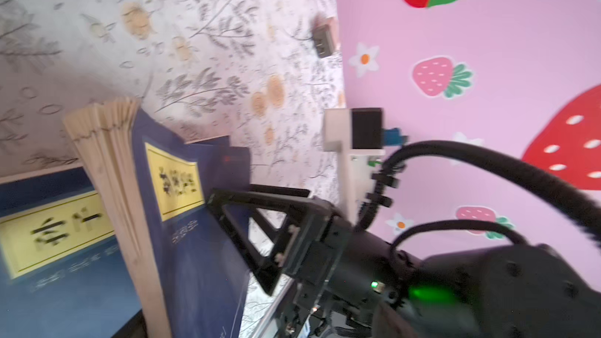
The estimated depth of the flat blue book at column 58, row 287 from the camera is 5.7 inches.
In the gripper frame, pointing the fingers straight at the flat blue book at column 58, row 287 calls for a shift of 4.7 inches left and 1.2 inches down.
